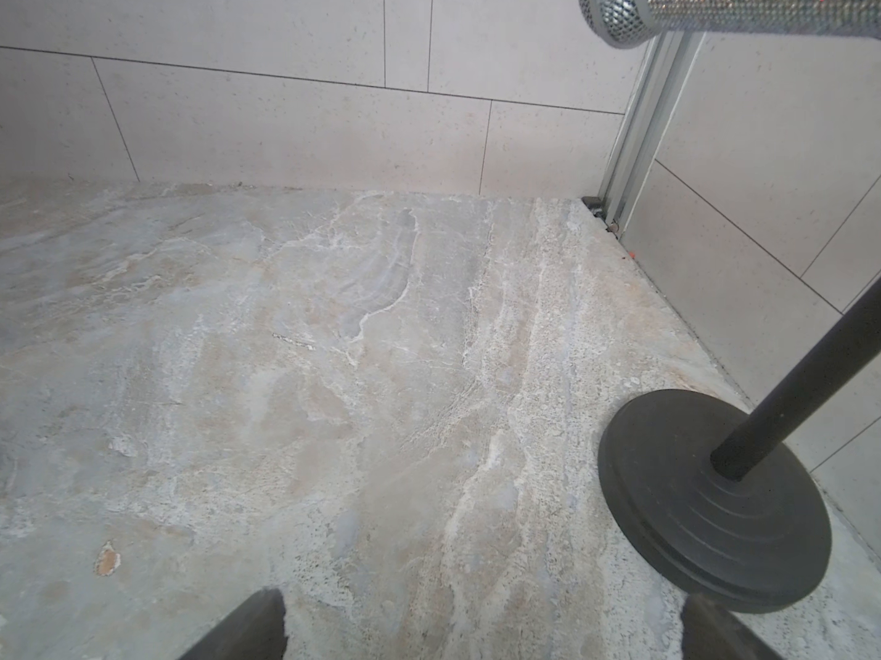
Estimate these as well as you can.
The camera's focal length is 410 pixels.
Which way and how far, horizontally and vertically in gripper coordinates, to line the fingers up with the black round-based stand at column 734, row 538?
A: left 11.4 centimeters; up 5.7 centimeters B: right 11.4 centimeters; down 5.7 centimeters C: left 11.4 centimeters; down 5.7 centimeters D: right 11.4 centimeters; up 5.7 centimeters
B
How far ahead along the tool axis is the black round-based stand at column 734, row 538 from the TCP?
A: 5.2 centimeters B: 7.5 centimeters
B
